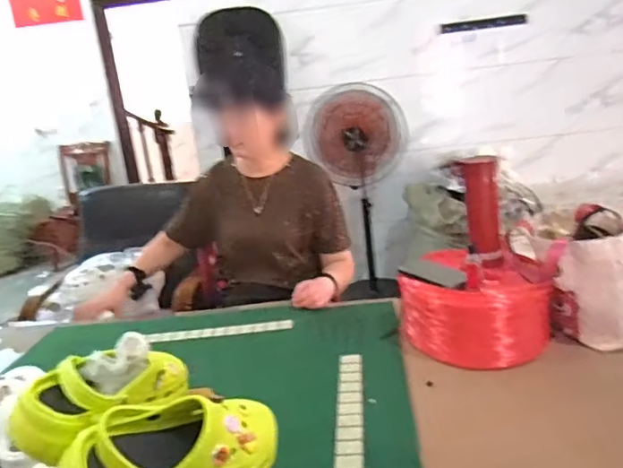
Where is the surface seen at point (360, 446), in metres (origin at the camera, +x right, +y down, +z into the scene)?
(0.070, 0.303, 0.735)

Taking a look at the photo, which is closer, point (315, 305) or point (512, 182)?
point (315, 305)

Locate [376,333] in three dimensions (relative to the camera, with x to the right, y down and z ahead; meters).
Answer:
(0.128, 0.197, 1.017)

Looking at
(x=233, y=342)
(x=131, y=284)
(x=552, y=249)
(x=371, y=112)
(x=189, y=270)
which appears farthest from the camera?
(x=371, y=112)

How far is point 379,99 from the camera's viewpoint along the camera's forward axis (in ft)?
6.88

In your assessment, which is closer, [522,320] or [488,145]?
[522,320]

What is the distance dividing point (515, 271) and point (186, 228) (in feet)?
2.94

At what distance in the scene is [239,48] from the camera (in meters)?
2.32

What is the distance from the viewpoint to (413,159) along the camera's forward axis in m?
2.18

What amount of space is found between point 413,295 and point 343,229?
0.45 metres

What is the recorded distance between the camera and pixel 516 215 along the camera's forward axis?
196.6cm

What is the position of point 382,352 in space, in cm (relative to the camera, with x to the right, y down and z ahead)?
(13.3, 22.2, 96.7)

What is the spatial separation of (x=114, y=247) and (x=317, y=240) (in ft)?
3.04

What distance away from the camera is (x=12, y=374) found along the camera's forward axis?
35.17 inches

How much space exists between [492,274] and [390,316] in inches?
8.98

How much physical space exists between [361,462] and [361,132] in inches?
64.41

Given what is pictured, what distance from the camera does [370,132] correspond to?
216.3 cm

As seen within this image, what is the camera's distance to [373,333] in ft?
3.36

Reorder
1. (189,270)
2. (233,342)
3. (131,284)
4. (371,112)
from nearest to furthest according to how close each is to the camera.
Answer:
(233,342) < (131,284) < (189,270) < (371,112)

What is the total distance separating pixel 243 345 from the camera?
1062mm

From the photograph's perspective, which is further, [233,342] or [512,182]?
[512,182]

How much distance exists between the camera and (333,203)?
1355mm

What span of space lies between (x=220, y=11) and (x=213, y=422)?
2.08 meters
